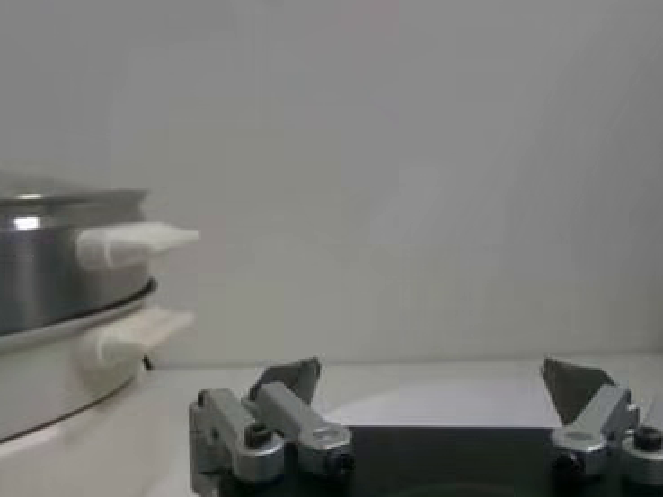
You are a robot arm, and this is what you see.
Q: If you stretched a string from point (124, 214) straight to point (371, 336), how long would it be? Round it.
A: about 0.38m
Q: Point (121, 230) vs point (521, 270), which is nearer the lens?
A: point (121, 230)
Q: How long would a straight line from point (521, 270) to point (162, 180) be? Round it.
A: about 0.44m
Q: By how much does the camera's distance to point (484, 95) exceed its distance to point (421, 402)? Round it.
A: about 0.12m
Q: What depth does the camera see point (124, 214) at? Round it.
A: about 0.41m
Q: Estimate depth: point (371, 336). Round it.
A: about 0.71m
